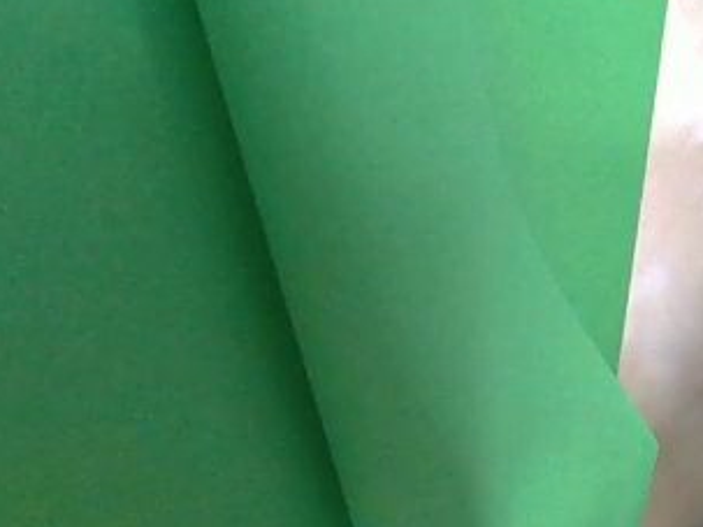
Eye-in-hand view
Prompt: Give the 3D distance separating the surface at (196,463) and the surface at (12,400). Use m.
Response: 0.019

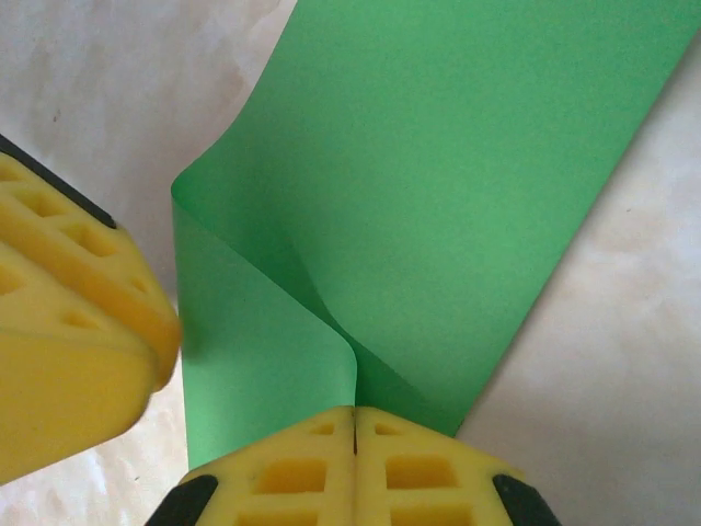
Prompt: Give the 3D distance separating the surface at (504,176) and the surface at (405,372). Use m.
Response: 0.046

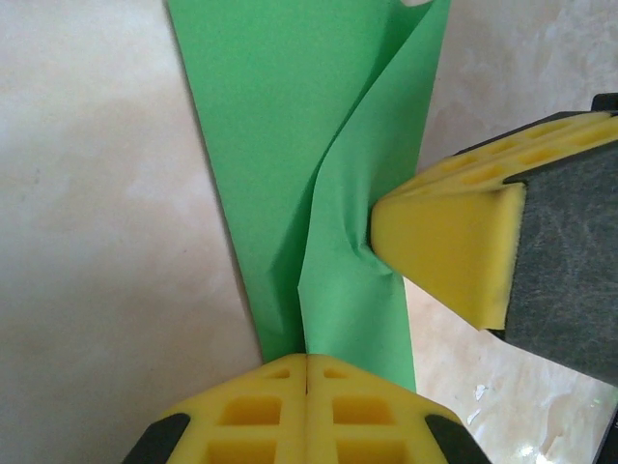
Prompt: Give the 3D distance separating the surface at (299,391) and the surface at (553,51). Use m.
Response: 0.221

